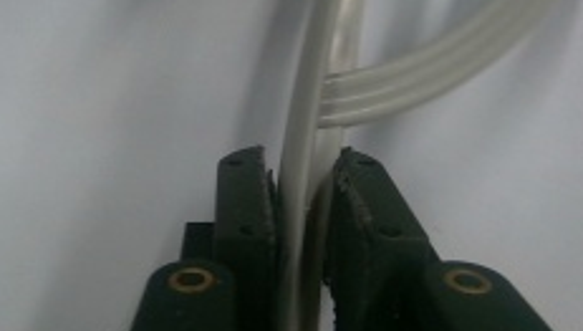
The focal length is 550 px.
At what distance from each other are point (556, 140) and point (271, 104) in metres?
0.066

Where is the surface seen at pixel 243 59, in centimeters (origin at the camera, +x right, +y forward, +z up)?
(-1.3, 14.3, 2.8)

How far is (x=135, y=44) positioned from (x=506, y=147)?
9.9cm

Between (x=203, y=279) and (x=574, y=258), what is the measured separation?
0.284ft

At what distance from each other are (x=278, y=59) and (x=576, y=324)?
0.294ft

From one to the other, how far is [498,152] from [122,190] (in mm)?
91

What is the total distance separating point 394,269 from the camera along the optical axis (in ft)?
0.254

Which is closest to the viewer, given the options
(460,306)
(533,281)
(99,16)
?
(460,306)

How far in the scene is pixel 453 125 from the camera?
0.420 ft

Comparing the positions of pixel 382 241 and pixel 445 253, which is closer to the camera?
pixel 382 241

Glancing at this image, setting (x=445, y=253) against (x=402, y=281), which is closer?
(x=402, y=281)

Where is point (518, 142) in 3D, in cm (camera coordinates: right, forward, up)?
(5.1, 12.9, 0.5)

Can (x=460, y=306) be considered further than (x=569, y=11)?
No

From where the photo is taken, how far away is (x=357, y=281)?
0.081 meters

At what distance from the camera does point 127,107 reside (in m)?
0.143

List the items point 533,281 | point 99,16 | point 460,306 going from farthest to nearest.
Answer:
point 99,16 > point 533,281 > point 460,306

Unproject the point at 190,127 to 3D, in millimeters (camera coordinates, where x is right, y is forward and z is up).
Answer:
(-26, 140, 10)

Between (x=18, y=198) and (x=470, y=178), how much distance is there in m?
0.114

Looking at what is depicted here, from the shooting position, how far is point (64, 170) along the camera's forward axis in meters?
0.140

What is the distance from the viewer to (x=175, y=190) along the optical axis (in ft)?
0.444

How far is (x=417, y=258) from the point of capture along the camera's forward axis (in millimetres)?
78

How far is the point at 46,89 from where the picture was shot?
0.485ft

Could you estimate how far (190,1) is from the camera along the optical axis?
150 mm
